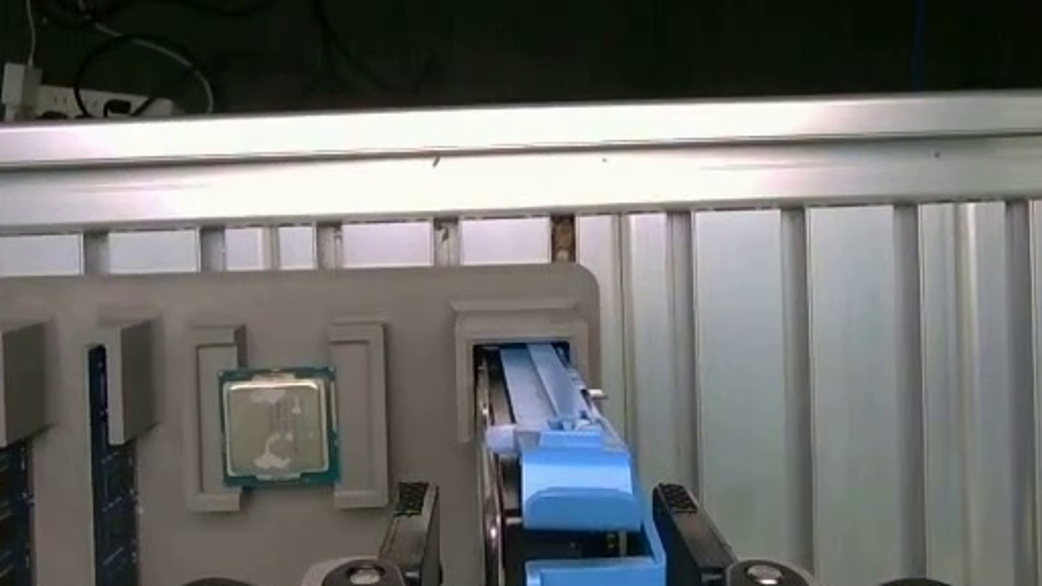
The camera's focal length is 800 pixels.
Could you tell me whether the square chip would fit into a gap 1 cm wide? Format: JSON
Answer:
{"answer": false}
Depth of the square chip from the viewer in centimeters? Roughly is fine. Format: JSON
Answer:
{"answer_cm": 25}
